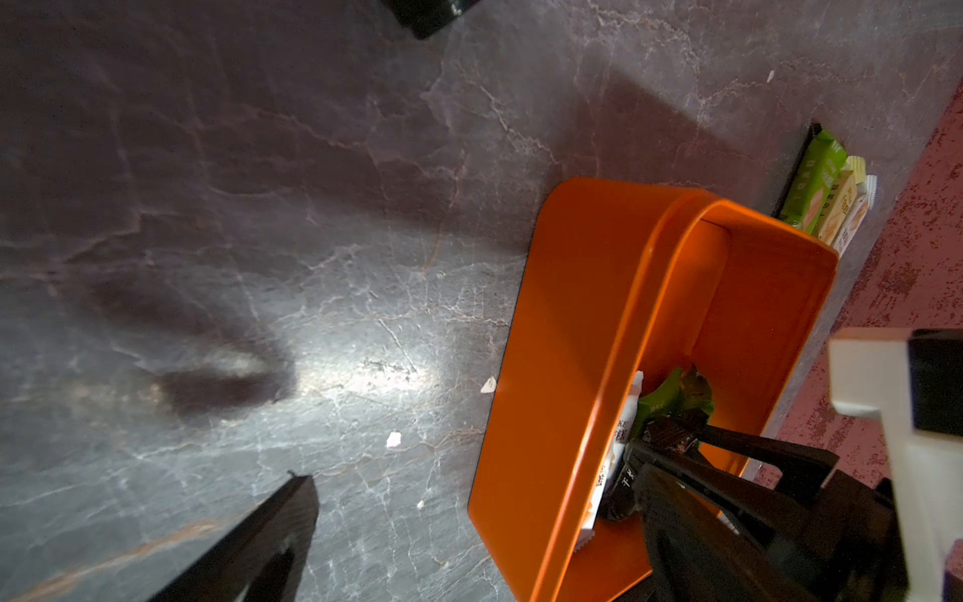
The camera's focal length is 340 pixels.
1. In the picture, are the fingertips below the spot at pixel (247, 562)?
no
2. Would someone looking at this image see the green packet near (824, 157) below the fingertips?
no
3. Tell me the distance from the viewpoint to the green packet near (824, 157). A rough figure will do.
approximately 0.25 m
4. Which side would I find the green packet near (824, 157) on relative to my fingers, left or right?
right
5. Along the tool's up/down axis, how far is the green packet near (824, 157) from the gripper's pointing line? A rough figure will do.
up: 0.06 m
